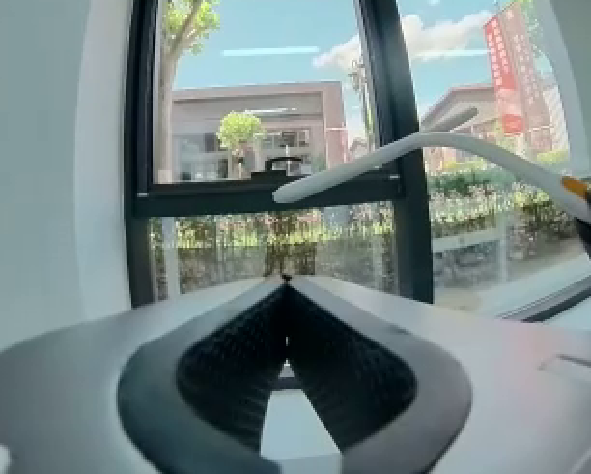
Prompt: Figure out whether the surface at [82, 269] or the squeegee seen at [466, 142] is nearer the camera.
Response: The squeegee seen at [466, 142]

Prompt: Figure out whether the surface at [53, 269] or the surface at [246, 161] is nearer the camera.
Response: The surface at [53, 269]

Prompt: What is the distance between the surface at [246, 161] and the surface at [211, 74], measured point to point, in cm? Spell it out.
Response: Thirty-two centimetres

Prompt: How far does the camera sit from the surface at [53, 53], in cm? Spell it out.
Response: Forty-eight centimetres

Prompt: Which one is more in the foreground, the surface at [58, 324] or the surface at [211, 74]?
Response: The surface at [58, 324]

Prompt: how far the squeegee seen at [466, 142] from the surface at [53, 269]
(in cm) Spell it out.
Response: Seventy-nine centimetres

